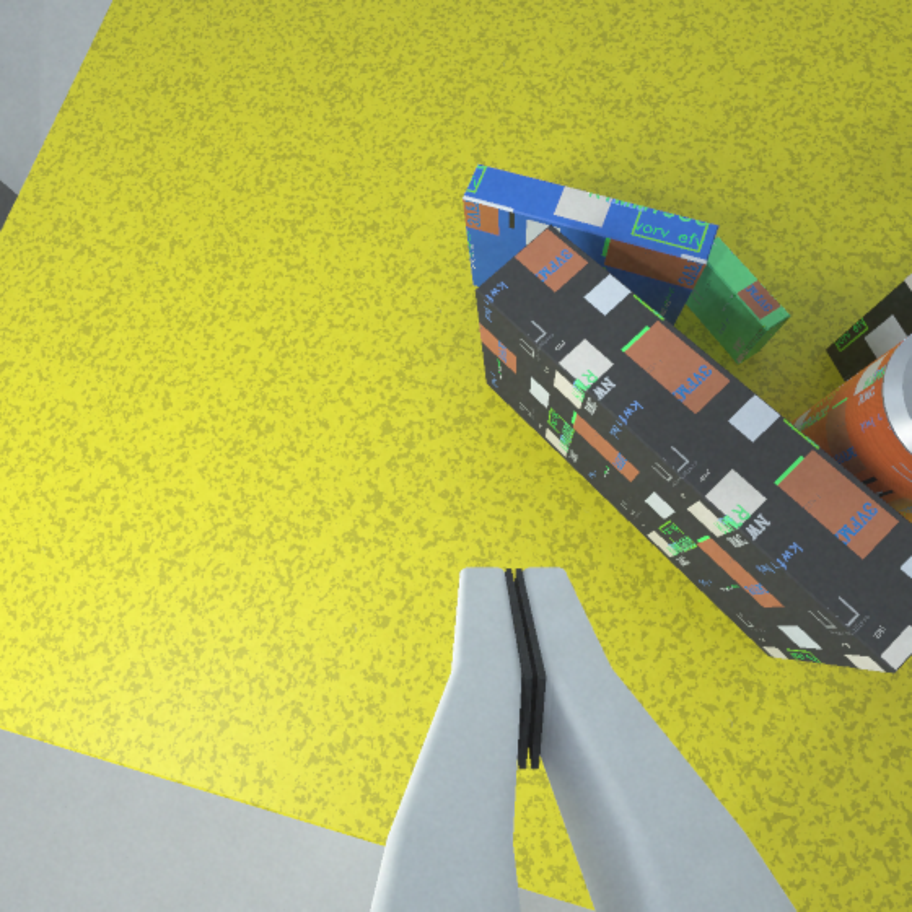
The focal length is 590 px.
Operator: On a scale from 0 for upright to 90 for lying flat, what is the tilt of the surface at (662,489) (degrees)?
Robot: Around 0°.
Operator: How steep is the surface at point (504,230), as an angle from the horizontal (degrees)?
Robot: Around 90°.
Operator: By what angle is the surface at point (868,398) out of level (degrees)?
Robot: Around 90°.
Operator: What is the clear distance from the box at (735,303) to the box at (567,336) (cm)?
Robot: Around 7 cm.
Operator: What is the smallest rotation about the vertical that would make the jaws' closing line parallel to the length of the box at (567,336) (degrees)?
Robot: Around 48°.
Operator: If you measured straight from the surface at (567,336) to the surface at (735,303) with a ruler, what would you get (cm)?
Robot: Around 13 cm.
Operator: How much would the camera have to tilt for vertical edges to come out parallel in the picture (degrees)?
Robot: Around 73°.
